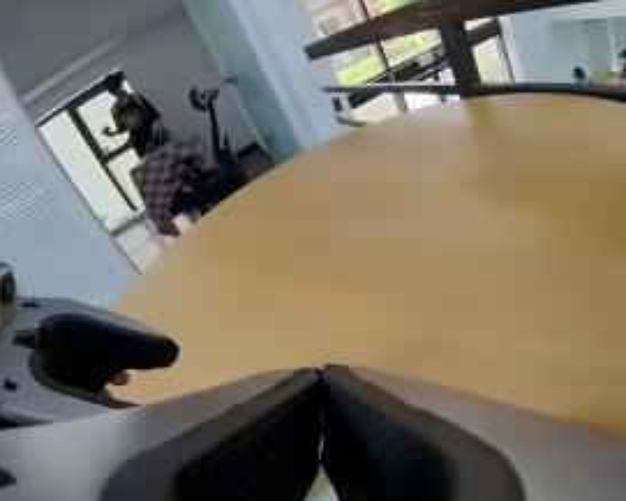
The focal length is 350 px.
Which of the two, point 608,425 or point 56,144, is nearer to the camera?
point 608,425

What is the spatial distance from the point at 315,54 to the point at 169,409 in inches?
62.48

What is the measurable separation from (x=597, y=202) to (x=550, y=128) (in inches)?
8.20

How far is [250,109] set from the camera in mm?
1979

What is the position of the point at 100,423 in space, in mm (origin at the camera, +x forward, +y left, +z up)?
(68, 46, -39)

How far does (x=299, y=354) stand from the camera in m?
0.361

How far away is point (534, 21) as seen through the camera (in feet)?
14.362

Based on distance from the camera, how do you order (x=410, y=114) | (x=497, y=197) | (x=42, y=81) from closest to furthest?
(x=497, y=197) → (x=410, y=114) → (x=42, y=81)

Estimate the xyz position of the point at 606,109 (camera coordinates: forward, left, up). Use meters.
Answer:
(0.403, -0.450, 0.201)

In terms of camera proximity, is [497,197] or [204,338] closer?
[497,197]

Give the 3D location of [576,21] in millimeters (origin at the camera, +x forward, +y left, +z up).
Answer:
(4183, -4478, 3719)

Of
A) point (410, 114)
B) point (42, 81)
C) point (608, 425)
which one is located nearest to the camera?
point (608, 425)

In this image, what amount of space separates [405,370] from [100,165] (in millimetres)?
4700

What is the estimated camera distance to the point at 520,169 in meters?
0.413

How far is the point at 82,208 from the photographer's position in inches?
49.00

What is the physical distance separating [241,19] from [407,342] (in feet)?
4.385

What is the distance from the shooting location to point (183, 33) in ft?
10.985

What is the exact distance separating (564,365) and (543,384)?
0.069 feet

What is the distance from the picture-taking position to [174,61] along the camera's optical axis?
344.8 centimetres

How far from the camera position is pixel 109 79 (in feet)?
10.589

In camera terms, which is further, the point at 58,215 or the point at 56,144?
the point at 56,144

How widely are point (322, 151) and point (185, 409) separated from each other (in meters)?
0.818

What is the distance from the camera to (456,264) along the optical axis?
35.1 centimetres
